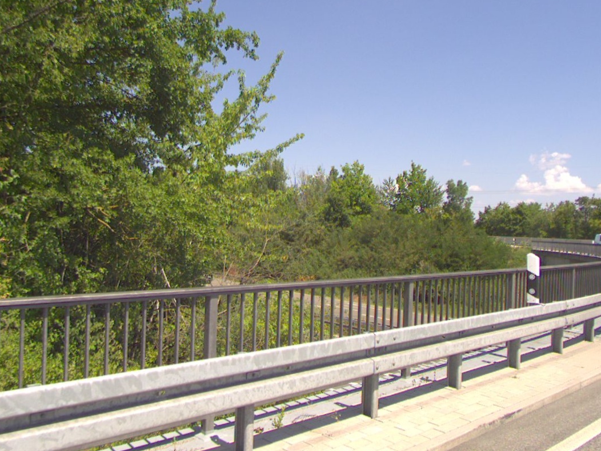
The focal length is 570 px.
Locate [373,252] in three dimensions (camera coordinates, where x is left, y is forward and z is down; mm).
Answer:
(-8835, 70498, 3195)

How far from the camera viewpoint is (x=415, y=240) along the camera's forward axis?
70.3 m

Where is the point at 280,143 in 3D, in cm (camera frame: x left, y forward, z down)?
(52, 1406, -195)

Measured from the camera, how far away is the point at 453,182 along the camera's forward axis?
72.0m

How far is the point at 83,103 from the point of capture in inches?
451

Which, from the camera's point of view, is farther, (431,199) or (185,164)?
(431,199)

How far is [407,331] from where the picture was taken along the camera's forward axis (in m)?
39.2

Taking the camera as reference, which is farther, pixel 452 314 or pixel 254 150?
pixel 254 150

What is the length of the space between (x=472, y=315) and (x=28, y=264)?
588cm

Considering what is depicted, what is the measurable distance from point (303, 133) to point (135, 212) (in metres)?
7.09

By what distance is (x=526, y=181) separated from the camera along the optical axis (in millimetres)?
6991

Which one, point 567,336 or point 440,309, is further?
point 567,336

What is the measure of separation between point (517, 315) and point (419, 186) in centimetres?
7554

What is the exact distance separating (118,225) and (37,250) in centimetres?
153

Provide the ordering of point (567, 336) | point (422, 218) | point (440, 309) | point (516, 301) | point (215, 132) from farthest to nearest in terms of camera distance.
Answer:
point (422, 218) → point (215, 132) → point (567, 336) → point (516, 301) → point (440, 309)

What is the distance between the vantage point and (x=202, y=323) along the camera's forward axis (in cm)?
1048

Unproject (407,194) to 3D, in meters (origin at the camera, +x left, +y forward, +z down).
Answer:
(-14.79, 81.74, -4.20)

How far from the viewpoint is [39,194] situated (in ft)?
24.6

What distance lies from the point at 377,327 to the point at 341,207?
40.1 metres

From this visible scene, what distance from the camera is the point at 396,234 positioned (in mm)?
70712

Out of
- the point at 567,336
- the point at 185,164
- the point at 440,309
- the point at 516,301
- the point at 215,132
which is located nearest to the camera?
the point at 440,309

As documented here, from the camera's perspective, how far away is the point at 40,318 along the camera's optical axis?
766 cm

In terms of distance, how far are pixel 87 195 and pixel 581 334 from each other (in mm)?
7439
